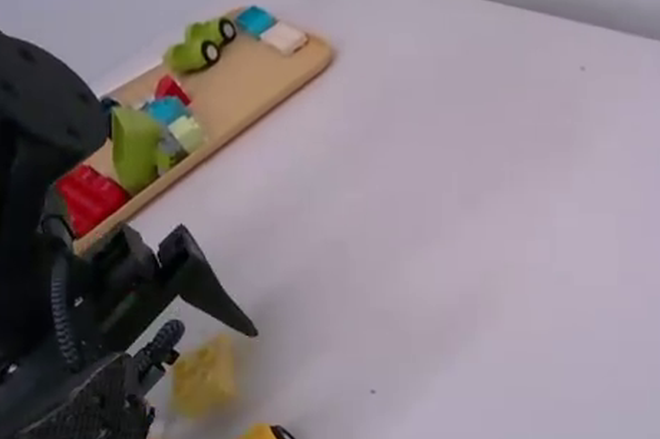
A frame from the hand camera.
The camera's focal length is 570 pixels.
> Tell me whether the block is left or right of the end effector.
left
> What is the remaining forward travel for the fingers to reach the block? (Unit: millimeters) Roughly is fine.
185
